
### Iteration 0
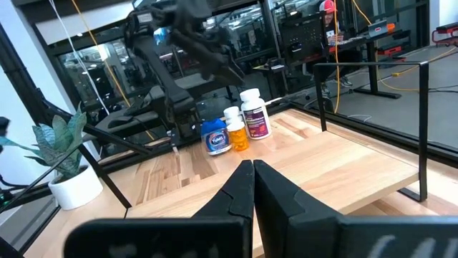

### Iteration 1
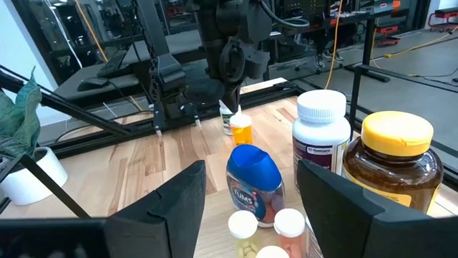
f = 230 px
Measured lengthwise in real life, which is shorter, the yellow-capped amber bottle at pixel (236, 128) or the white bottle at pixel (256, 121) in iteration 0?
the yellow-capped amber bottle
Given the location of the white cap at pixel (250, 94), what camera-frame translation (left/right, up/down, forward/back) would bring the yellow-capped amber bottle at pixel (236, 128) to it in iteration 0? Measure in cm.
3.7 cm to the right / 8.9 cm up / 2.4 cm forward
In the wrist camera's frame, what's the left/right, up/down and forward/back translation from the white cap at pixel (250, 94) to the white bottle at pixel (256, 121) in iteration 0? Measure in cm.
1.5 cm to the right / 7.0 cm down / 0.6 cm forward
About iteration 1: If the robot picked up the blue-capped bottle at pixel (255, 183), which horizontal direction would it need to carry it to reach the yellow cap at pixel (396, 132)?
right
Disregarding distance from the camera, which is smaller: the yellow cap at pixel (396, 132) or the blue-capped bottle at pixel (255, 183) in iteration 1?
the yellow cap
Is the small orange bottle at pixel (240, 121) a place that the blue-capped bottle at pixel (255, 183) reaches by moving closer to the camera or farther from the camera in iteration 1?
farther
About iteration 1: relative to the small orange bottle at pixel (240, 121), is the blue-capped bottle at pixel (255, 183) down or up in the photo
down
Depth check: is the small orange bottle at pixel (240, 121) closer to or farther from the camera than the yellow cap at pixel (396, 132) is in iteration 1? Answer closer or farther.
farther
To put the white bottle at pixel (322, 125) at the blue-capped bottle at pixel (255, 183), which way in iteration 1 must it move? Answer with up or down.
down
